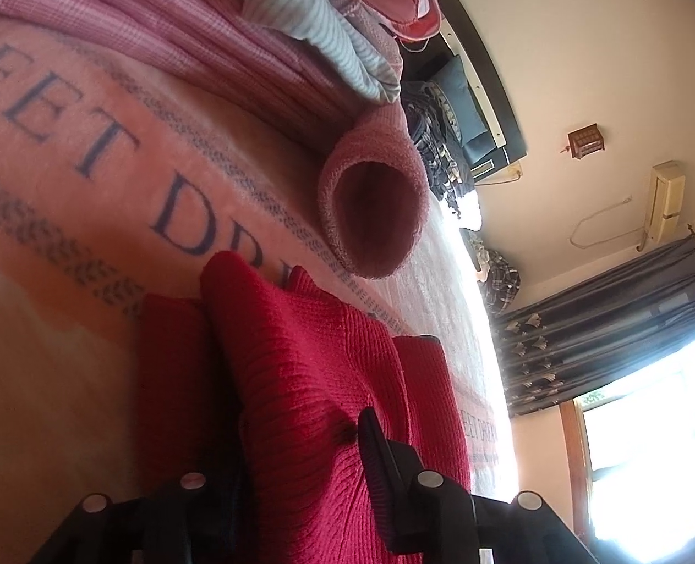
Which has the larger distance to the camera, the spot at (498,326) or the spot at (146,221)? The spot at (498,326)
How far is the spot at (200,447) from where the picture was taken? Approximately 3.6 in
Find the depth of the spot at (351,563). Approximately 3.7 in
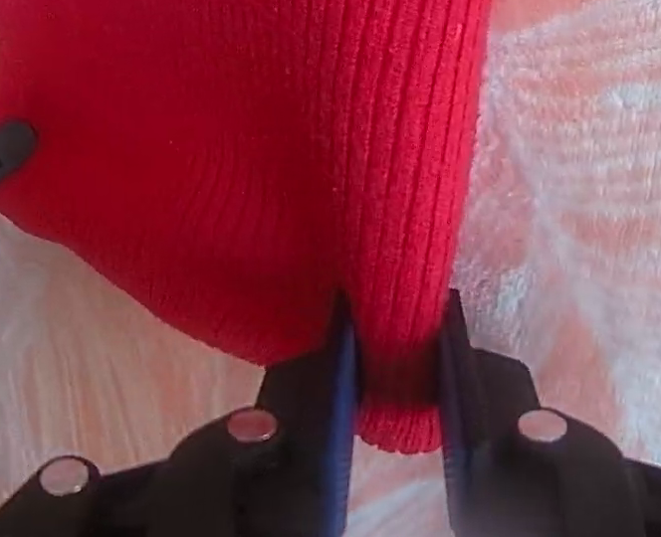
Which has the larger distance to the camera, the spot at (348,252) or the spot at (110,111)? The spot at (110,111)
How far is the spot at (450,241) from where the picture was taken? Approximately 4.3 in
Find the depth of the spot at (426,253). Approximately 4.2 in
